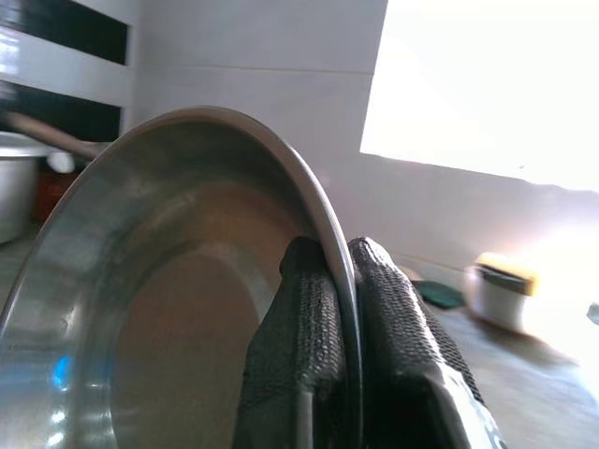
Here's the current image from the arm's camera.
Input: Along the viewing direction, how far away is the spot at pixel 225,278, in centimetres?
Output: 14.5
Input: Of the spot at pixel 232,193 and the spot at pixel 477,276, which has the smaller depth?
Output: spot at pixel 232,193
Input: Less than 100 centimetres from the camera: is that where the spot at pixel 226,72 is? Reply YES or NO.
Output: YES
